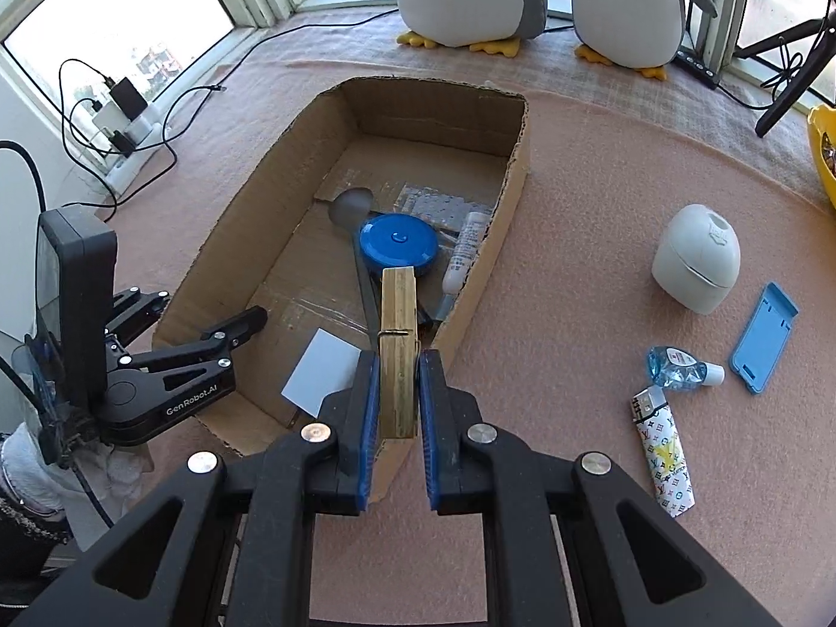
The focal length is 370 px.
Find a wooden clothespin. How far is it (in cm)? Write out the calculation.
Position in the image: (398, 347)
Edge pixels: (378, 353), (418, 353)
Apparent size = 418 - 378 = 40 px
Physical size: about 1.3 cm
Depth = focal length * physical size / apparent size = 370 * 1.3 / 40 = 12.0 cm
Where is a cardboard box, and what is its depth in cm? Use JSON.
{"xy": [252, 209], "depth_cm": 25.3}
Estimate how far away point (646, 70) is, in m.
0.28
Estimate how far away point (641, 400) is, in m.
0.16
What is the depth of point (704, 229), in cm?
14.9
